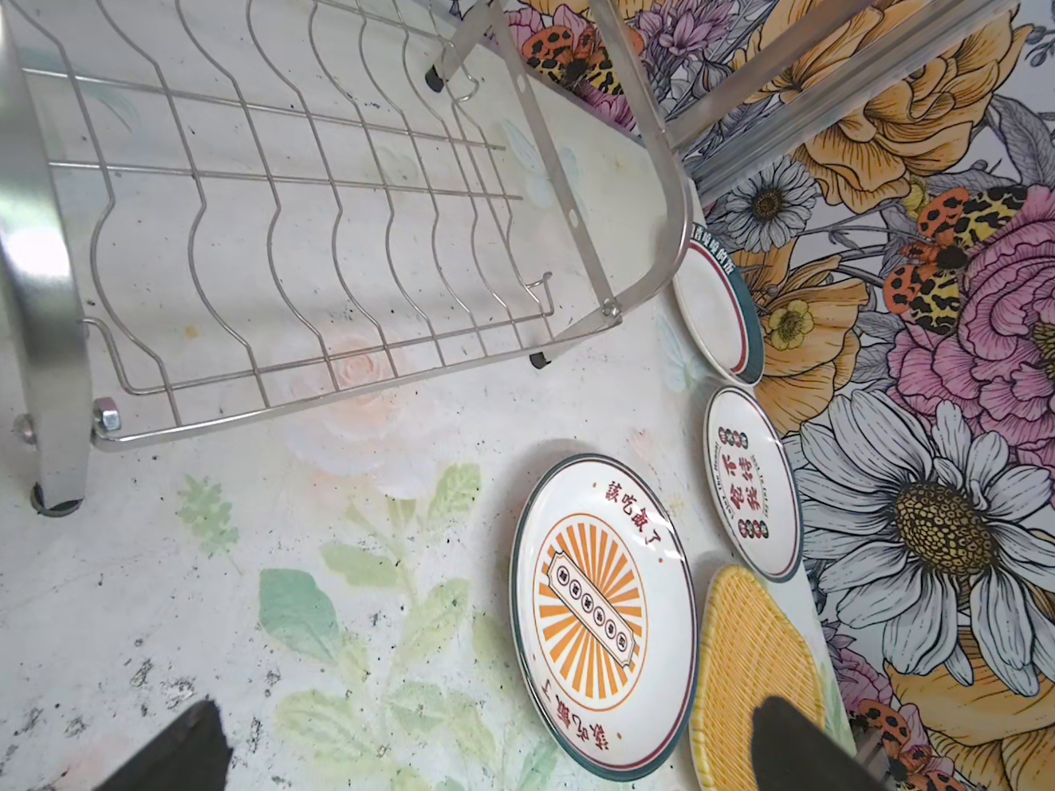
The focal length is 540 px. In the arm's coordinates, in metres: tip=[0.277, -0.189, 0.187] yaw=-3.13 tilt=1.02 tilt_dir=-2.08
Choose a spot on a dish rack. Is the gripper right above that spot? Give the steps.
Dish rack: pixel (253, 214)
Where the gripper would land: (221, 684)
Offset right in the image ≈ -0.020 m, after correcting for the viewing angle (in raw pixels, the point is right of the landing spot)
Offset up in the image ≈ 0.224 m
Image right, in the arm's axes = (cos(yaw), sin(yaw)) = (cos(-3.13), sin(-3.13)) = (-1.000, -0.012)
Image up, in the arm's axes = (-sin(yaw), cos(yaw)) = (0.012, -1.000)
Move = offset right × image right + offset up × image up = -0.020 × (-1.000, -0.012) + 0.224 × (0.012, -1.000) = (0.023, -0.224) m
Goal = tip + move = (0.277, -0.189) + (0.023, -0.224) = (0.300, -0.413) m
Distance to move = √(0.023² + (-0.224)²) = 0.225 m
Lined up (within 0.02 m)? 0.225 ≥ 0.02, so no
